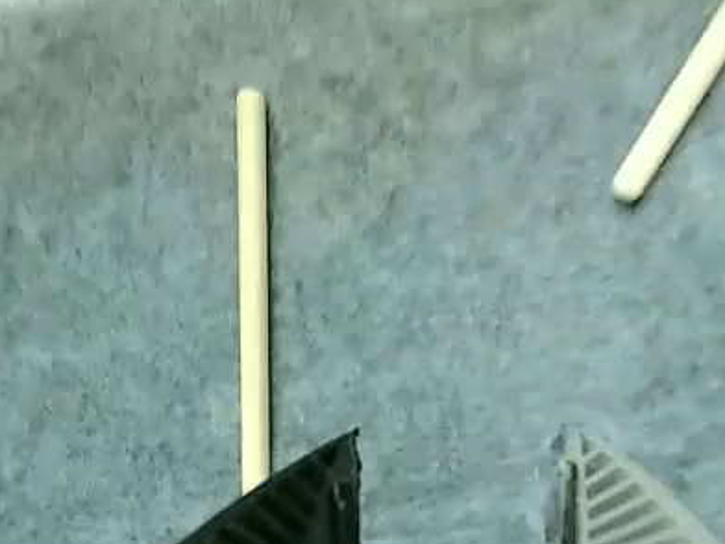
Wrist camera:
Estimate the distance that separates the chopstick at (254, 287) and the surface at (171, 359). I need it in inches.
1.0in
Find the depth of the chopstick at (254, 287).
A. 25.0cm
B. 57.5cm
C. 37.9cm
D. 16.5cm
D. 16.5cm
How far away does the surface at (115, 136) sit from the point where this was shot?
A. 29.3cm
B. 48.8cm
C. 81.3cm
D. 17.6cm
D. 17.6cm
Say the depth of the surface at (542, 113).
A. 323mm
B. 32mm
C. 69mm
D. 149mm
D. 149mm
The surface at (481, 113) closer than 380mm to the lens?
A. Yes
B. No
A. Yes
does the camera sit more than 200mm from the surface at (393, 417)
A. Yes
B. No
B. No
